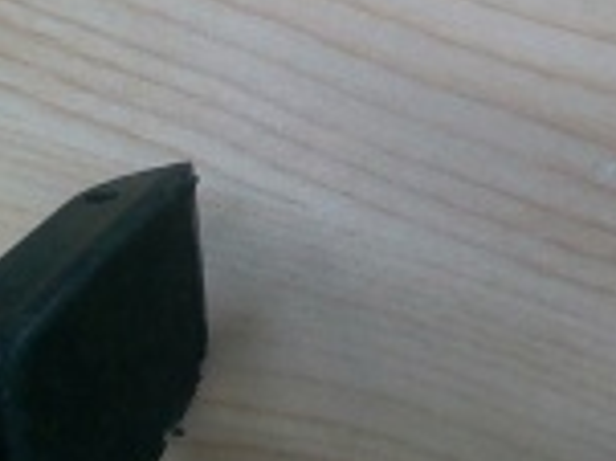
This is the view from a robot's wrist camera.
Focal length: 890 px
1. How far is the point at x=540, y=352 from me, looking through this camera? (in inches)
4.0
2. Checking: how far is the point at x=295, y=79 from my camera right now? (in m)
0.122
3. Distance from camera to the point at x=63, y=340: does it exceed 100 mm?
no
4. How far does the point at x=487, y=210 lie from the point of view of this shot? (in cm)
10.9
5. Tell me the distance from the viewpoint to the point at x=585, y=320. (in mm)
101
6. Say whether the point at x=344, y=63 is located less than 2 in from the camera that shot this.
no
